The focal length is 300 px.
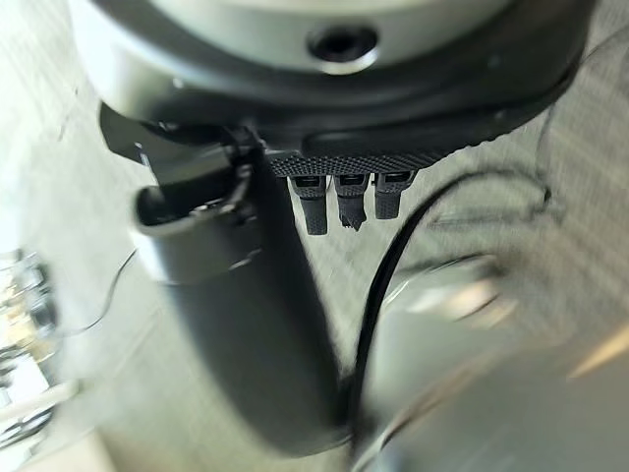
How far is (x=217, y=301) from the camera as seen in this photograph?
0.067 metres

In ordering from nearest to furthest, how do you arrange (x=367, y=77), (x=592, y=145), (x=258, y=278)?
(x=367, y=77), (x=258, y=278), (x=592, y=145)

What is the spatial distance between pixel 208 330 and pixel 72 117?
1408 mm

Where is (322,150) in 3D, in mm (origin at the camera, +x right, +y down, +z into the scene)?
(2, -20, 63)

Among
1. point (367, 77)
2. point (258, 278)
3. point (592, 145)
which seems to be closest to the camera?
point (367, 77)

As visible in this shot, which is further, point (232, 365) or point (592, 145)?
point (592, 145)

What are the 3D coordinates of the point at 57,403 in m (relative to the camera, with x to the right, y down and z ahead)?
(-0.928, 0.566, 1.065)

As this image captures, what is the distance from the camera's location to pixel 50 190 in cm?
112.1

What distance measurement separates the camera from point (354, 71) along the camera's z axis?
4.6 centimetres

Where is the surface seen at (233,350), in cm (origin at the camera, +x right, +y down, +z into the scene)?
(-2.0, 2.5, 7.3)

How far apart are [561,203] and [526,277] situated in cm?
14.4

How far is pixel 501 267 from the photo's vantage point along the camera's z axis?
0.562m

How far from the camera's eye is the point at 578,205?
51.6cm

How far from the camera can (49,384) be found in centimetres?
109.0

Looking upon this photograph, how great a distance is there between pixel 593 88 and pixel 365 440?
0.690 meters

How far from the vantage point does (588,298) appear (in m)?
0.518

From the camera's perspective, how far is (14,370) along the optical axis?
1161 mm

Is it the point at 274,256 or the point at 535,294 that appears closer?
the point at 274,256

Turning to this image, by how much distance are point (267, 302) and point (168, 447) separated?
1.073m

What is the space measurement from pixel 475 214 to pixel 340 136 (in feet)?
1.975

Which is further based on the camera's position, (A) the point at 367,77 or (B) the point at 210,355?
(B) the point at 210,355

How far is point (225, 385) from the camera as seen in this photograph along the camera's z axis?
7.8 cm

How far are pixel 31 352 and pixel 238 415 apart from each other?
5.023 feet
